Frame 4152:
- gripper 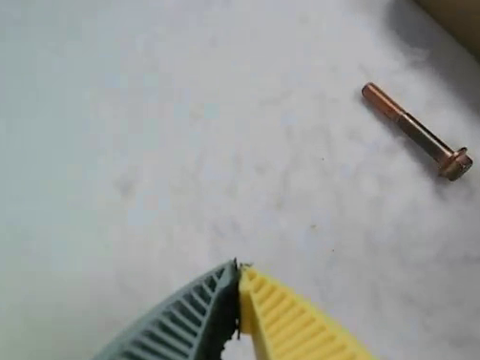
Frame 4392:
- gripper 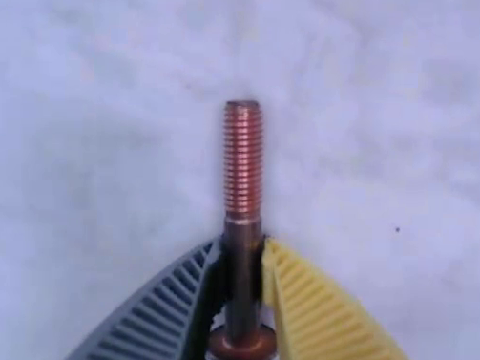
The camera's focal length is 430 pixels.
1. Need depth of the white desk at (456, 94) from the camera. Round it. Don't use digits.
Four inches.
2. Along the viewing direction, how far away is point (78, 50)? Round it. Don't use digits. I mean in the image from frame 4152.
Twelve inches.
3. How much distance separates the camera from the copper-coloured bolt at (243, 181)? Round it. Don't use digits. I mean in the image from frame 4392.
Four inches.
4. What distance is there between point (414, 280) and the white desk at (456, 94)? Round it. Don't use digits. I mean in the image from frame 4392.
Two inches.
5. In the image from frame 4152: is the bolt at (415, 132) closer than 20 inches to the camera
Yes.
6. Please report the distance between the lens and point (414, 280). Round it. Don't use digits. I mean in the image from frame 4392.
Four inches.
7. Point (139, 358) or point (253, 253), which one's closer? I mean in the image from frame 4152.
Point (139, 358).
